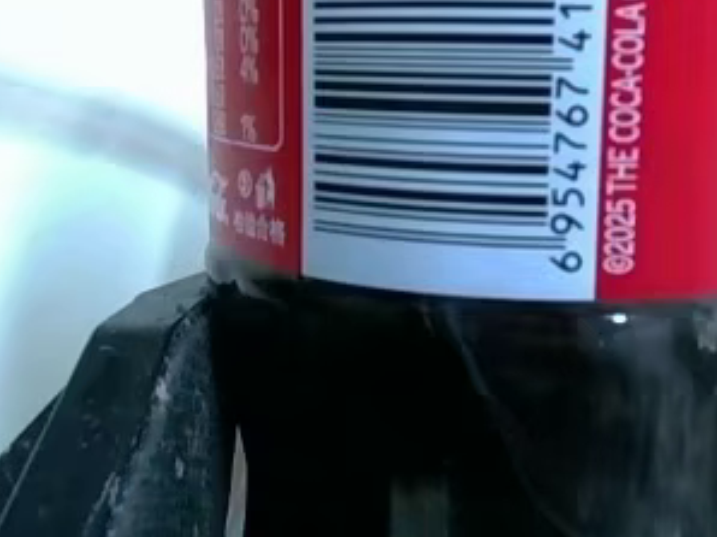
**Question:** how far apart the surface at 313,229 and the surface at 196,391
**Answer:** 0.7in

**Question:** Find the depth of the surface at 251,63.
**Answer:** 2.8in

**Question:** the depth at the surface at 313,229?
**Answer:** 2.7in

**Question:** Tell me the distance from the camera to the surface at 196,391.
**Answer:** 3.1in

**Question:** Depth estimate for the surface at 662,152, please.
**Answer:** 2.4in

